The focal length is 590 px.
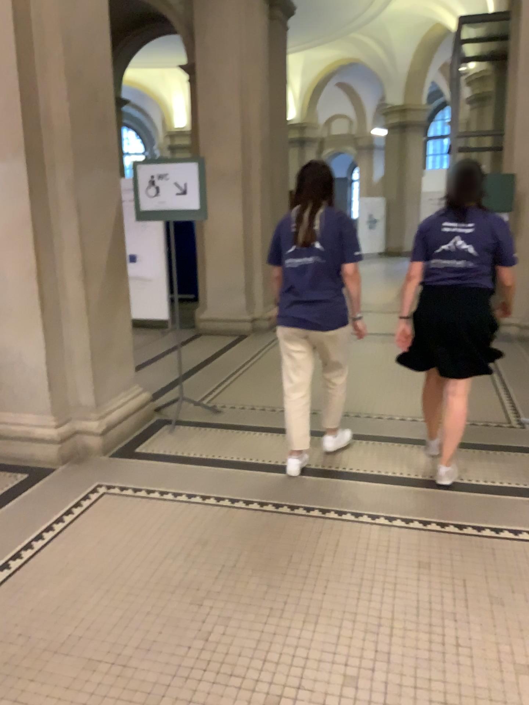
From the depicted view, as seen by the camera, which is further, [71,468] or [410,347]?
[71,468]

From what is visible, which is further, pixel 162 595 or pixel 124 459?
pixel 124 459

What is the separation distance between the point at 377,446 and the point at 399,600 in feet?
5.13

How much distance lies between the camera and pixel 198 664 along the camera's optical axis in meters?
1.95

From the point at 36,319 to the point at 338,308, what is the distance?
5.88 ft

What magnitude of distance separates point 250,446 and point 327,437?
1.67 feet

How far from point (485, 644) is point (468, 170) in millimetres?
2157

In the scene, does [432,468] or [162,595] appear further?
[432,468]

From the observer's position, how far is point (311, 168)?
3229 millimetres

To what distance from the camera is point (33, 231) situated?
342 cm

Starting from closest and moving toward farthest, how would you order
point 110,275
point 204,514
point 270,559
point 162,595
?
point 162,595
point 270,559
point 204,514
point 110,275

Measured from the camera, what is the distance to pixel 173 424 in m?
4.17

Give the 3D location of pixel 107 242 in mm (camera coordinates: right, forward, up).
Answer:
(-1017, 3867, 668)

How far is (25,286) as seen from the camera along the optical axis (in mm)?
3473

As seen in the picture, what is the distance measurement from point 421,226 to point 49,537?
2409mm

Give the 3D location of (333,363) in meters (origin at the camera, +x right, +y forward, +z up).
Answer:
(0.40, 3.38, -0.11)

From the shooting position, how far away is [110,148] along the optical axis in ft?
12.6

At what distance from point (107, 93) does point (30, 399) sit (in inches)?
78.7

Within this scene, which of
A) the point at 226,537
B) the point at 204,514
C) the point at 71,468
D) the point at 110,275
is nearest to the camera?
the point at 226,537

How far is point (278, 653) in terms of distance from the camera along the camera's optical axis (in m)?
1.99

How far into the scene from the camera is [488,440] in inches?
150

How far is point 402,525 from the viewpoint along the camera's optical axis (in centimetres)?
278

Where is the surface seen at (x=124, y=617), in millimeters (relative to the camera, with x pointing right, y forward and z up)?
(-513, 2184, -1003)
